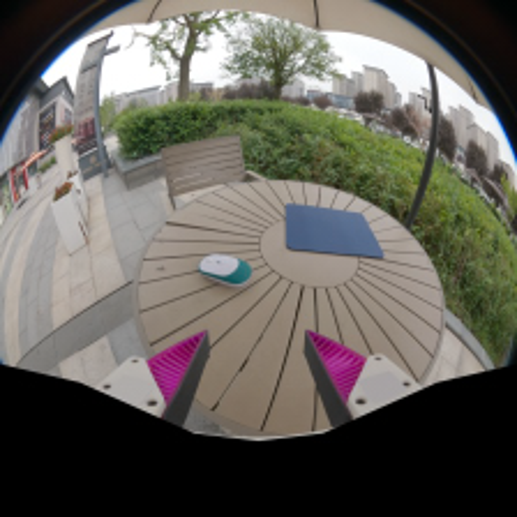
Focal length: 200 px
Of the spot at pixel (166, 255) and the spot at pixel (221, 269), the spot at pixel (221, 269) is higher.
